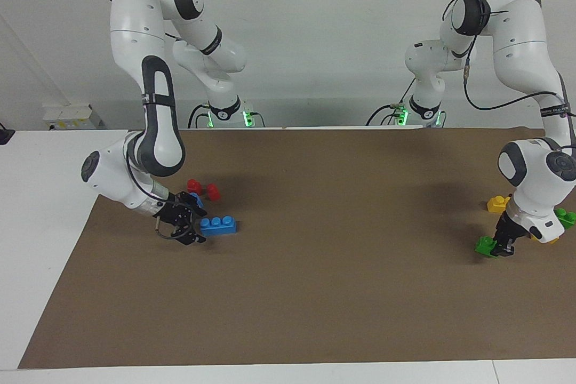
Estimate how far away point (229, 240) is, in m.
0.966
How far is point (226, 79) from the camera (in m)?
1.211
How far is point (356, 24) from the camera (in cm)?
155.9
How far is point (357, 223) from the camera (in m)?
1.008
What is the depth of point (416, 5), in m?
1.503
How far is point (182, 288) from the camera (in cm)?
88.0
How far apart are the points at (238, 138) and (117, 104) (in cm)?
114.5
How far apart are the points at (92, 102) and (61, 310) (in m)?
1.449
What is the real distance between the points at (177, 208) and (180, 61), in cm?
57.2
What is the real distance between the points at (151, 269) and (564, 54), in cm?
214.9
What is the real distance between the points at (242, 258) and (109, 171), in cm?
39.9
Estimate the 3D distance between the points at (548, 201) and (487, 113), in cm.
153.9
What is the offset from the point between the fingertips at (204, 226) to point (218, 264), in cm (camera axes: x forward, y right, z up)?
-4.2, 5.8, -10.2
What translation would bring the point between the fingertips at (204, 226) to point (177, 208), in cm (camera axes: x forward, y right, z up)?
-11.7, -2.4, 6.1
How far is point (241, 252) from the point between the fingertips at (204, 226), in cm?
13.6
